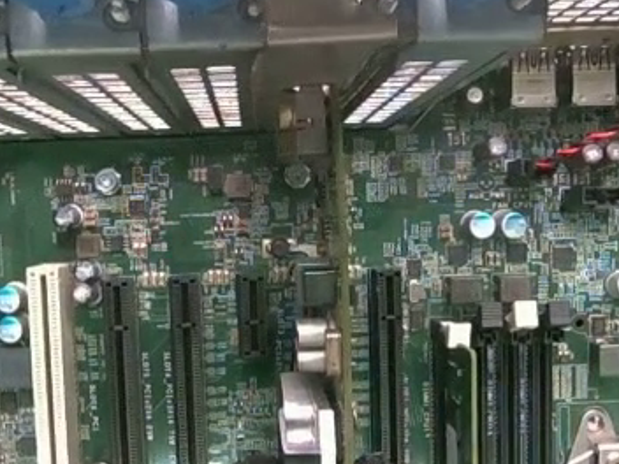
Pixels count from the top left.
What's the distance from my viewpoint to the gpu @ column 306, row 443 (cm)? Approximately 13 centimetres.
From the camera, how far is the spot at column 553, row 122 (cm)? The depth is 22 centimetres.
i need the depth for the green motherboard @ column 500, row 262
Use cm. Approximately 22 centimetres.
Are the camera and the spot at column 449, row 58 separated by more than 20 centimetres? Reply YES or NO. NO
